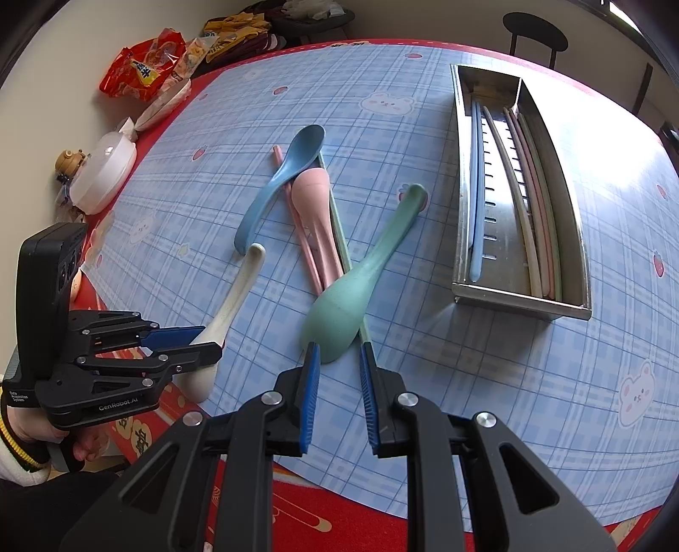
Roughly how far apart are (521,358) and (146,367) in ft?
0.796

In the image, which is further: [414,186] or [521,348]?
[414,186]

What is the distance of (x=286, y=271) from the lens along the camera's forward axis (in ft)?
0.681

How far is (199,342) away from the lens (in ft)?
0.599

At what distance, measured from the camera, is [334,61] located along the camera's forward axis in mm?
329

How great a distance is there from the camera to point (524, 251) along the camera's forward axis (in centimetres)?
16.1

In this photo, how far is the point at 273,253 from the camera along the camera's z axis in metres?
0.217

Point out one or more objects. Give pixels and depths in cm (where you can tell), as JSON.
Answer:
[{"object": "white lidded container", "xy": [104, 169]}, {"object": "steel tray", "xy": [569, 204]}, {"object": "black chair", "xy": [534, 33]}, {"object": "green spoon", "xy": [361, 280], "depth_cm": 17.6}, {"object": "blue spoon", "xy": [303, 150], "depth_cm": 23.3}, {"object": "pink spoon", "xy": [316, 212], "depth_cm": 20.1}]

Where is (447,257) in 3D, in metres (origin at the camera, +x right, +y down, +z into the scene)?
(0.080, -0.018, 0.178)

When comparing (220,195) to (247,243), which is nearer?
(247,243)

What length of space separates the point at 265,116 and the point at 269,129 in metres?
0.040

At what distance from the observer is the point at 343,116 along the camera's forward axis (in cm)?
26.1

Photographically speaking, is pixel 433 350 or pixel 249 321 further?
pixel 249 321

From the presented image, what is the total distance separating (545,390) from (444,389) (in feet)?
0.257

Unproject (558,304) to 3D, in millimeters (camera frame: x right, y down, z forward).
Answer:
(125, 12, 108)

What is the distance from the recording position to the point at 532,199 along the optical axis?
167 millimetres

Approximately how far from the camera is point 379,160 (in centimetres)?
22.3

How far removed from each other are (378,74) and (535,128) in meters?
0.230
